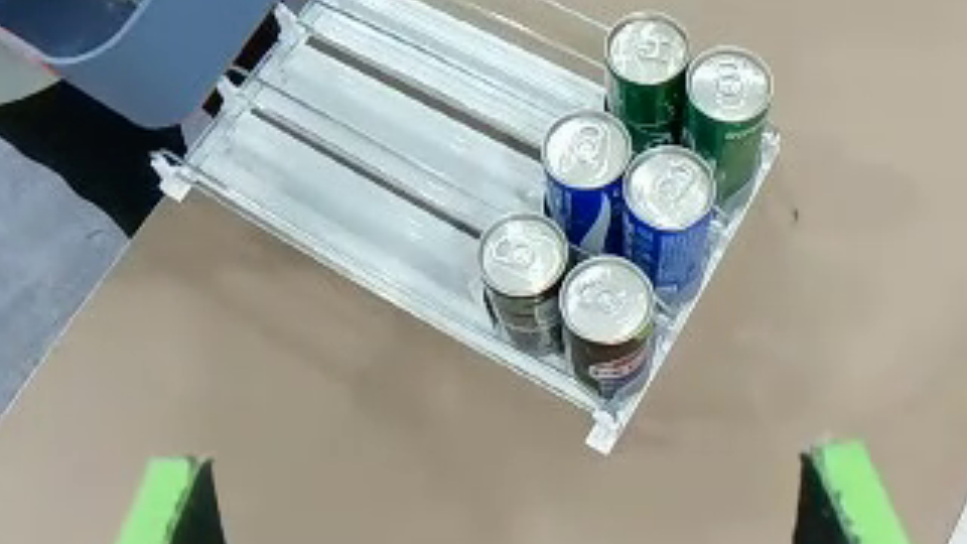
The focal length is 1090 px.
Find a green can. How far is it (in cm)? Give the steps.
Location: (732, 86)
Edges: (687, 121), (766, 126)
Span in pixels = √((766 − 687)² + (126 − 121)²) = 79 px
Physical span ≈ 4.7 cm
Depth = focal length × physical span ÷ span in pixels = 1090 × 4.7 ÷ 79 = 64.8 cm
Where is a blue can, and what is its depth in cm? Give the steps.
Location: (672, 182)
Edges: (624, 225), (708, 225)
Span in pixels = 708 − 624 = 84 px
Physical span ≈ 4.7 cm
Depth = focal length × physical span ÷ span in pixels = 1090 × 4.7 ÷ 84 = 61.0 cm
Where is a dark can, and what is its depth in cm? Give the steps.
Location: (605, 291)
Edges: (563, 327), (654, 327)
Span in pixels = 654 − 563 = 91 px
Physical span ≈ 4.9 cm
Depth = focal length × physical span ÷ span in pixels = 1090 × 4.9 ÷ 91 = 58.7 cm
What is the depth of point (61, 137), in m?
1.000
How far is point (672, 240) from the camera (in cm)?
59.7
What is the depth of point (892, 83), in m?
0.780
